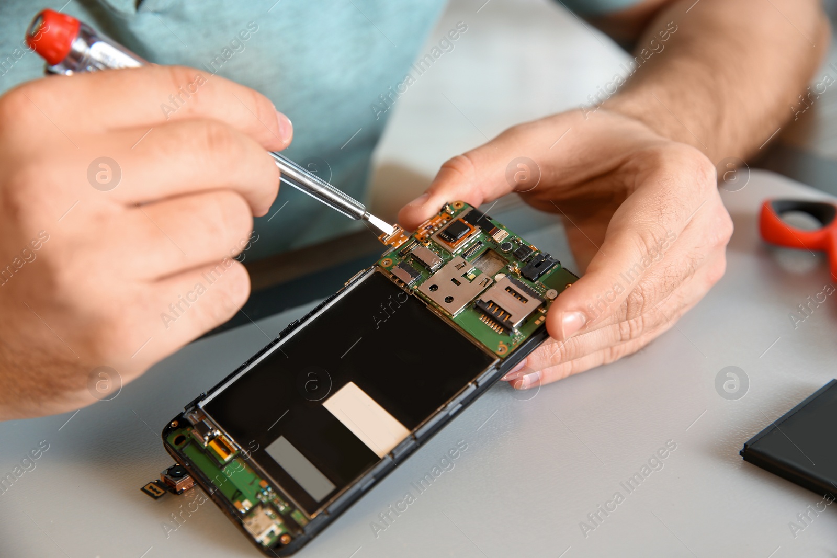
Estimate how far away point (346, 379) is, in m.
0.48
